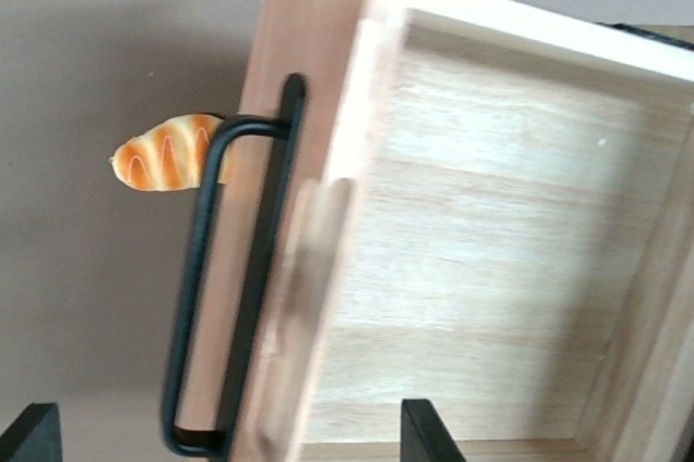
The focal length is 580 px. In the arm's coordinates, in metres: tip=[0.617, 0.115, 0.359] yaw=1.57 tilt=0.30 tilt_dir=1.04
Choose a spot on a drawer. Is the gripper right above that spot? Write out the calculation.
Drawer: pixel (509, 233)
Going straight down, the gripper lands at: (183, 252)
Error right in the picture ≈ 0.210 m
Error up in the picture ≈ -0.037 m (measured parallel to the ground, though from here the point appears above the landing spot)
Picture right, in the arm's axes = (cos(yaw), sin(yaw)) = (cos(1.57), sin(1.57)) = (0.001, 1.000)
Picture up, in the arm's axes = (-sin(yaw), cos(yaw)) = (-1.000, 0.001)
Move = error right * picture right + error up * picture up = 0.210 * (0.001, 1.000) + (-0.037) * (-1.000, 0.001) = (0.037, 0.210) m
Goal = tip + move = (0.617, 0.115) + (0.037, 0.210) = (0.654, 0.325) m
Distance to move = sqrt(0.037^2 + 0.210^2) = 0.213 m
Lined up (within 0.02 m)? 0.213 >= 0.02, so no
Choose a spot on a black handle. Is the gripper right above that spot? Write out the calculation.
Black handle: pixel (194, 443)
Going straight down, the gripper lands at: (183, 252)
Error right in the picture ≈ -0.001 m
Error up in the picture ≈ -0.096 m
Picture right, in the arm's axes = (cos(yaw), sin(yaw)) = (cos(1.57), sin(1.57)) = (0.001, 1.000)
Picture up, in the arm's axes = (-sin(yaw), cos(yaw)) = (-1.000, 0.001)
Move = error right * picture right + error up * picture up = -0.001 * (0.001, 1.000) + (-0.096) * (-1.000, 0.001) = (0.096, -0.001) m
Goal = tip + move = (0.617, 0.115) + (0.096, -0.001) = (0.713, 0.114) m
Distance to move = sqrt(0.096^2 + (-0.001)^2) = 0.096 m
Lined up (within 0.02 m)? 0.096 >= 0.02, so no
